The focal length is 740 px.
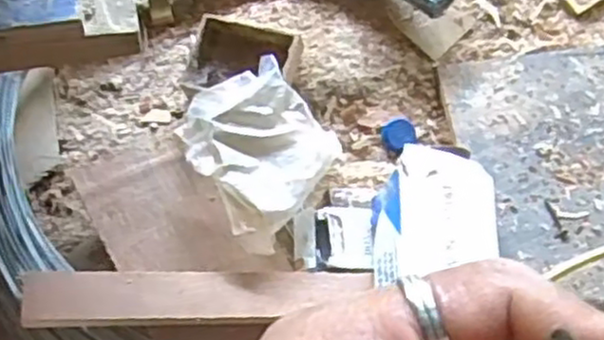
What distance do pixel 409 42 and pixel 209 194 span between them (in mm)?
270

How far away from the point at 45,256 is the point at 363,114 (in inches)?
13.01

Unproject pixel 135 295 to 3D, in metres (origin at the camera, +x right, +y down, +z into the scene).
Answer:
(-0.133, 0.101, 0.580)

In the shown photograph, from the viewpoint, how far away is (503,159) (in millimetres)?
700

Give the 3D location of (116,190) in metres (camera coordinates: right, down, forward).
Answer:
(-0.162, 0.018, 0.635)

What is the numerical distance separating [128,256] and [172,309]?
6.1 cm

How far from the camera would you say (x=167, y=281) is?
0.591 m

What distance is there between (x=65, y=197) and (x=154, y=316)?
0.169 m

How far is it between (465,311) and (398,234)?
0.460 metres

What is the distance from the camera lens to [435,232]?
0.593 metres

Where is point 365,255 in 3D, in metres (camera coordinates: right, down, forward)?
(0.054, 0.074, 0.635)

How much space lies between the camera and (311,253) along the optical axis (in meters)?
0.628

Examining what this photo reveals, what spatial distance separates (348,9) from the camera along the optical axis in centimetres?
77.8

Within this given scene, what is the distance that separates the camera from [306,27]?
75.4 centimetres

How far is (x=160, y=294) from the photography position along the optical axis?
585 millimetres

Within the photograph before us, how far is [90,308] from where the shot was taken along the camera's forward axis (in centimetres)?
56.6

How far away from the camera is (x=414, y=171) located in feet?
2.017

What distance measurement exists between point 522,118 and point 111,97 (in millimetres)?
402
